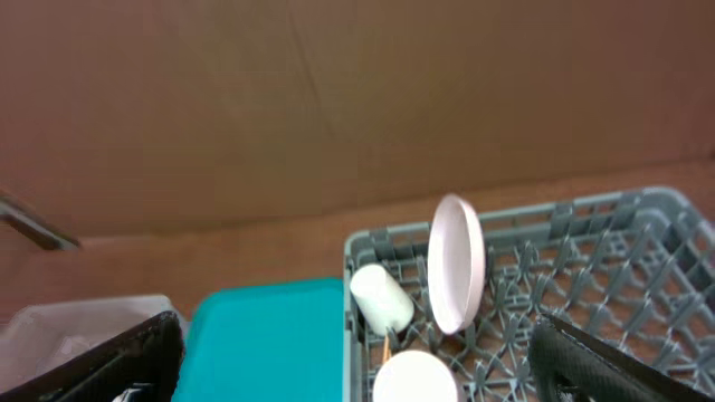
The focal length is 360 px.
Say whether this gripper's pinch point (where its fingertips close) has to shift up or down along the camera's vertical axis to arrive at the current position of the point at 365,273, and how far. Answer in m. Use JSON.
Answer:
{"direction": "down", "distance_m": 0.071}

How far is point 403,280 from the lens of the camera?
0.605 metres

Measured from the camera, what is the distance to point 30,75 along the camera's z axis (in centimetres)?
57.0

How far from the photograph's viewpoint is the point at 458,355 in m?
0.510

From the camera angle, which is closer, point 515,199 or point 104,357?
point 104,357

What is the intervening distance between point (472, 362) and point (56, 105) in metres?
0.783

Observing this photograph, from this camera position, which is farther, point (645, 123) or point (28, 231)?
point (28, 231)

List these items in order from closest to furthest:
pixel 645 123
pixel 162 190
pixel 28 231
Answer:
pixel 645 123 → pixel 162 190 → pixel 28 231

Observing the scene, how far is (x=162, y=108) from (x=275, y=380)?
1.576 feet

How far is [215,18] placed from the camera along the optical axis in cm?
49.3

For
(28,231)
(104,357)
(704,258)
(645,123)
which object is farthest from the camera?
(28,231)

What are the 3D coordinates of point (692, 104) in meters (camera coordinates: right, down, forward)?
(0.531, -0.150, 0.565)

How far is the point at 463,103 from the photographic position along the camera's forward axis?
0.579 metres

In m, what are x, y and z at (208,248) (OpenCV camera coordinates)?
(-0.326, 0.109, 0.809)

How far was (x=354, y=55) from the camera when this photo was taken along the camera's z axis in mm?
526

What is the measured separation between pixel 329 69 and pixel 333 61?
0.047 ft

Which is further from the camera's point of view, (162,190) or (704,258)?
(162,190)

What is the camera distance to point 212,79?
56.3 centimetres

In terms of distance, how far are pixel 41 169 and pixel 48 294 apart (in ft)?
1.028

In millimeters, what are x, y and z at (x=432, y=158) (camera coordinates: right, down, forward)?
(144, -76, 665)

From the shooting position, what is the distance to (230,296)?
0.689 m

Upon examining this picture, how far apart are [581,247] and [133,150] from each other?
80.0 cm

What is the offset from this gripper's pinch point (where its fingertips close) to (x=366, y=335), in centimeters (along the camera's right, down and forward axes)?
(1.9, 16.6, 44.1)

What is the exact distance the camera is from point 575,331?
0.080m

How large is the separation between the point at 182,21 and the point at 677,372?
0.780 metres

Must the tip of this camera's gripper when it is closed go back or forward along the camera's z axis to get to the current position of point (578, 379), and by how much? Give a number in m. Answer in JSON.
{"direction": "back", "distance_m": 0.020}

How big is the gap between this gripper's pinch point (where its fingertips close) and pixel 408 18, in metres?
0.486
